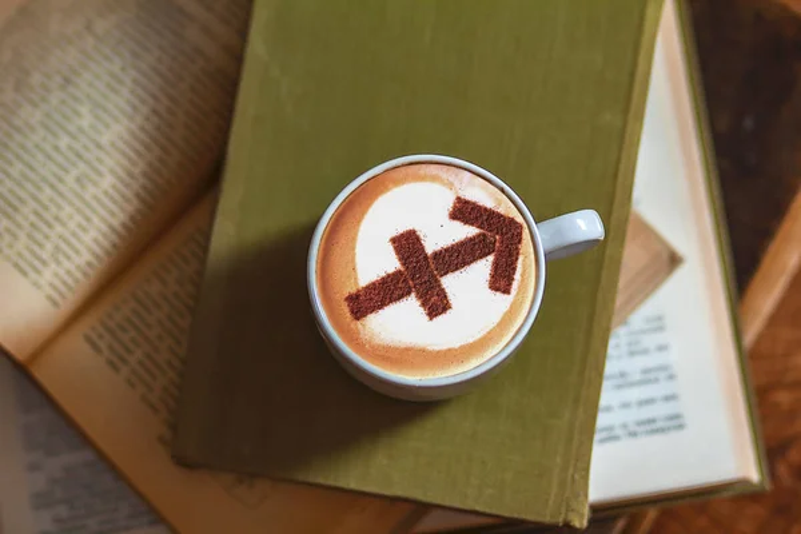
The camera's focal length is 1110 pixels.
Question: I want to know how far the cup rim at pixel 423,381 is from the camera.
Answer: 0.372m or so.

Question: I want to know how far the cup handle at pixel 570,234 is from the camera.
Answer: 0.382m or so.

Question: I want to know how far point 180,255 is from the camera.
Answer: 0.483m or so.

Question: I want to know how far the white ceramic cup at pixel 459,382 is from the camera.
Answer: 0.373m or so.

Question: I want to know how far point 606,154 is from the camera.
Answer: 0.441m or so.

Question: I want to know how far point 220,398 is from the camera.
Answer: 0.434m or so.

